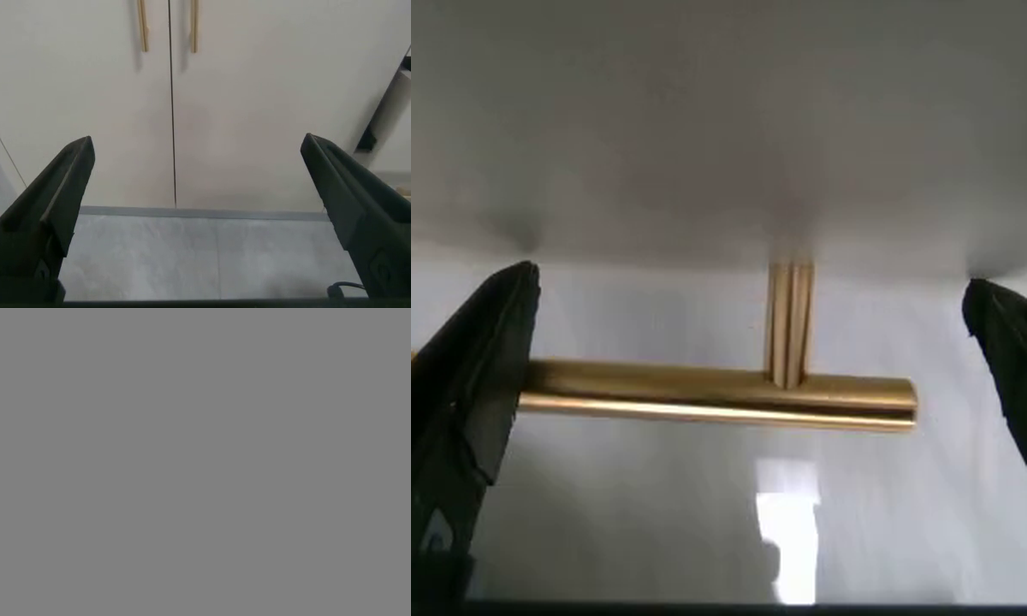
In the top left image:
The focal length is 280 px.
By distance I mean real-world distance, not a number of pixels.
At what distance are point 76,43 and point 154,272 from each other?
61.7cm

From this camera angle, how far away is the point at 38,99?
0.537 meters

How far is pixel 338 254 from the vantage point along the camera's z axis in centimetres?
84.5

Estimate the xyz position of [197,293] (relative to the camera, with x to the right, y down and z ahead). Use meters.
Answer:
(-0.023, 0.374, 0.741)

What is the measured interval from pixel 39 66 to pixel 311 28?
0.488 m

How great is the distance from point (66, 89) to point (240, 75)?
1.116 feet

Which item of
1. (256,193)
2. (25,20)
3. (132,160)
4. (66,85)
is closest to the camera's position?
(25,20)

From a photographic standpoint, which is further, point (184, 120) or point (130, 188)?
point (130, 188)

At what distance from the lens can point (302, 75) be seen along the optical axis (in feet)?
1.774

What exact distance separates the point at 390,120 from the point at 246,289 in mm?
532

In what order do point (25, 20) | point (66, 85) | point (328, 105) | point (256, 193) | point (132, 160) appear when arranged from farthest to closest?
point (256, 193), point (132, 160), point (328, 105), point (66, 85), point (25, 20)

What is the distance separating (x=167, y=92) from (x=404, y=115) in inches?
17.74

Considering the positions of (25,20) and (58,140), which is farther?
(58,140)

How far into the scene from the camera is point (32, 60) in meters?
0.485

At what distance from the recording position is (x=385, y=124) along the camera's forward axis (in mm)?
597

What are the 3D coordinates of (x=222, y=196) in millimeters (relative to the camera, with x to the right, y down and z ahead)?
(46, 116, 769)

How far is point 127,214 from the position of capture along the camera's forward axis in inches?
35.02

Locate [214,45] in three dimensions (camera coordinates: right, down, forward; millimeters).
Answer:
(15, -190, 494)

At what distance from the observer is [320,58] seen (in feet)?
1.701

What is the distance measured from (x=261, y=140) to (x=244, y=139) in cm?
3.9

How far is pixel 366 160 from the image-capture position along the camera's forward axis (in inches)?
26.55

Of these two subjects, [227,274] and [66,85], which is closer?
[66,85]

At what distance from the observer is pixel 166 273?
0.773 metres
